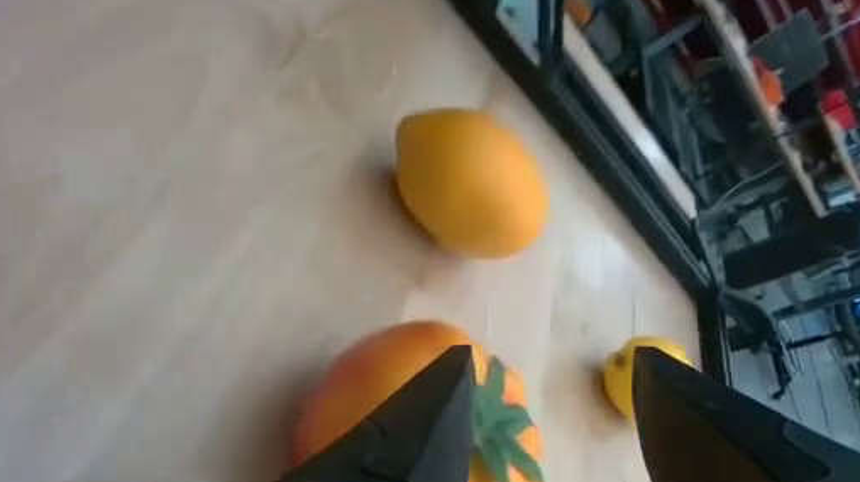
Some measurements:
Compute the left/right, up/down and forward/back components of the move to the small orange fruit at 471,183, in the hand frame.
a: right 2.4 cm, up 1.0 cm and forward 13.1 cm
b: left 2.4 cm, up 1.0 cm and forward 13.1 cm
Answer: b: left 2.4 cm, up 1.0 cm and forward 13.1 cm
